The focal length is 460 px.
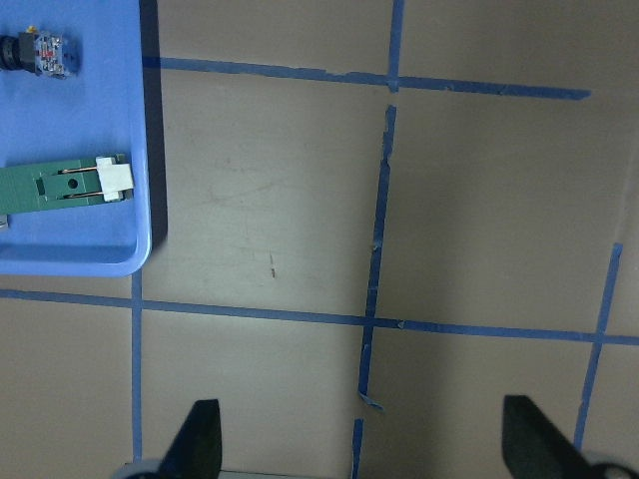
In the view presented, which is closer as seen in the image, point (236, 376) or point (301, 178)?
point (301, 178)

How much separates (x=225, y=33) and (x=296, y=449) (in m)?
0.425

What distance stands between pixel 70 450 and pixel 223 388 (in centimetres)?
18.4

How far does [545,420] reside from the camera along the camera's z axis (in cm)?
12.6

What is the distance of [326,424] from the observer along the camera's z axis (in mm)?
493

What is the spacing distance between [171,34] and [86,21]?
76 millimetres

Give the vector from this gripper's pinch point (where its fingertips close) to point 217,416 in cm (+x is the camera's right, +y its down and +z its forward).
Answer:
(-4.4, -0.5, -2.1)

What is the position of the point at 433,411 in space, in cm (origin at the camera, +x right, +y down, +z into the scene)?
(11.7, 18.4, 49.1)

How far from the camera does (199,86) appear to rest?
42.3 centimetres

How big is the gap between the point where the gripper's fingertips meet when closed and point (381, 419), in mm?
361

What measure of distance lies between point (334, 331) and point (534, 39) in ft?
1.097

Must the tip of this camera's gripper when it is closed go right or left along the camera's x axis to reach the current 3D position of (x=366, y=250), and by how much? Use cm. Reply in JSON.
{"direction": "right", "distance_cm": 3.1}

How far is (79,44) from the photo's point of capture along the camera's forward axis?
41.4cm

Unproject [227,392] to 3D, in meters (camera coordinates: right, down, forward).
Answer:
(-0.102, 0.162, 0.485)

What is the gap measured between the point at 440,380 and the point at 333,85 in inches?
12.48

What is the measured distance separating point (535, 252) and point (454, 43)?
0.216 metres

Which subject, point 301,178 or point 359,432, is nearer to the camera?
point 301,178

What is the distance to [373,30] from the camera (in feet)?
1.365

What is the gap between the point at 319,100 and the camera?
16.83 inches

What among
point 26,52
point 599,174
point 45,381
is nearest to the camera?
point 26,52

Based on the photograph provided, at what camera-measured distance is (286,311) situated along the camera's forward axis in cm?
46.8

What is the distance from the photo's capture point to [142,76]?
0.414m

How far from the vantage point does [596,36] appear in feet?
1.371

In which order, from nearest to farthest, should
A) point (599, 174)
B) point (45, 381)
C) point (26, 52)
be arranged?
point (26, 52) → point (599, 174) → point (45, 381)

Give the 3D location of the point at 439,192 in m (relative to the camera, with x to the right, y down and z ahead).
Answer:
(0.112, -0.045, 0.445)

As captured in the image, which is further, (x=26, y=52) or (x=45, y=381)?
(x=45, y=381)

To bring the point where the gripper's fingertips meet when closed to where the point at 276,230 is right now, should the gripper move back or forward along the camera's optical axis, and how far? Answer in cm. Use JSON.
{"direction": "forward", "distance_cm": 29.1}
